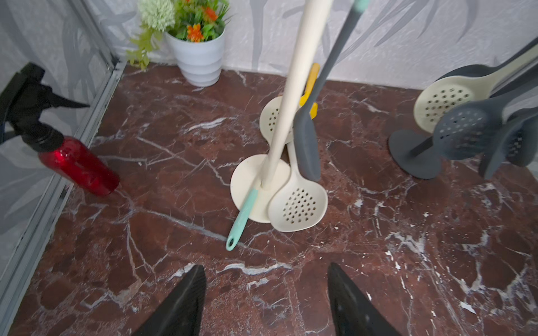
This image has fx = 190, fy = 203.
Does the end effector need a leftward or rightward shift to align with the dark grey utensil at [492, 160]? The dark grey utensil at [492, 160]? right.
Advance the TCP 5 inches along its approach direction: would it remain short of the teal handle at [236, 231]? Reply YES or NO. YES
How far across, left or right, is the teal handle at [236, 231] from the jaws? My estimate is 5.4 centimetres left.
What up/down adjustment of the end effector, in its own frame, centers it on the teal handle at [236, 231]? Shift 15.1 centimetres down.
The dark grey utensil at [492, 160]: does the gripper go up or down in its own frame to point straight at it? You'd move down.
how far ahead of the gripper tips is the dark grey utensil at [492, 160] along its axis That'd be 22.7 centimetres.
